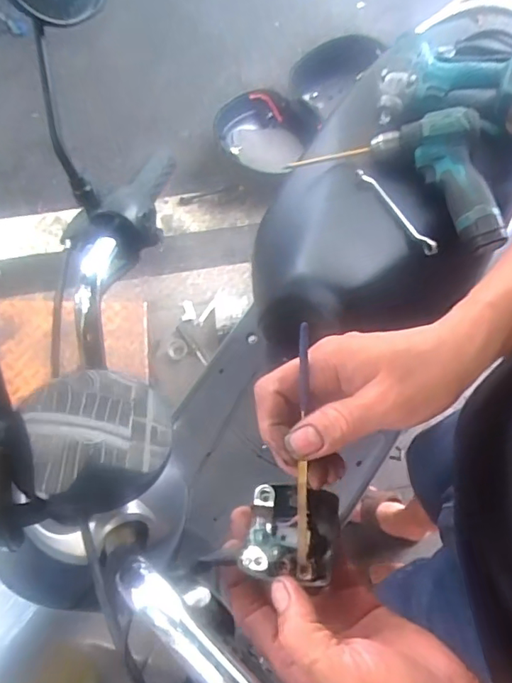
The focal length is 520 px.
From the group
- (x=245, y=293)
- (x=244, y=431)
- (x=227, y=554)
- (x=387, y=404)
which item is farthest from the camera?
(x=245, y=293)

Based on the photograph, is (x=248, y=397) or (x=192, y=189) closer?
(x=248, y=397)

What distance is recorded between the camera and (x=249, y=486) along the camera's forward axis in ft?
3.358

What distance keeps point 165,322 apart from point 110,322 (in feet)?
0.476

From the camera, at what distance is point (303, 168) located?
75.8 centimetres

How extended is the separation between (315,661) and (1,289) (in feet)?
5.132

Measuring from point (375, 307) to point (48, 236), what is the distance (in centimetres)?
119.4

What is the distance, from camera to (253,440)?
106.0cm

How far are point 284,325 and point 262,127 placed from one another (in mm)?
1105

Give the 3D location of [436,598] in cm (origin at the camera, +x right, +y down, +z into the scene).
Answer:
(17.9, 25.5, 52.0)

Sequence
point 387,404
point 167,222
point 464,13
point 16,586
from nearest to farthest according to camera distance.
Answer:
point 387,404
point 16,586
point 464,13
point 167,222

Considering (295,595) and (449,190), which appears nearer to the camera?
(295,595)

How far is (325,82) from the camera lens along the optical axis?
1.898 metres

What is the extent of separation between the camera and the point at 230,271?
153.7cm

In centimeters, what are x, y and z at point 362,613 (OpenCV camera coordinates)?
(6.6, 16.7, 32.2)

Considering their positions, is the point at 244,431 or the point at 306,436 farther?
the point at 244,431

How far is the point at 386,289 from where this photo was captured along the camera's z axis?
0.712m

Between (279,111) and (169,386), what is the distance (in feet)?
2.850

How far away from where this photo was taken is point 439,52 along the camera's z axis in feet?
2.509

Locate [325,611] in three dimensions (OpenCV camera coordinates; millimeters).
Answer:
(43, 166, 322)

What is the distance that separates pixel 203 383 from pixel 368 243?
498 millimetres

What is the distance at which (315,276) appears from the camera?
717 mm

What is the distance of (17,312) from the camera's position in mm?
1339
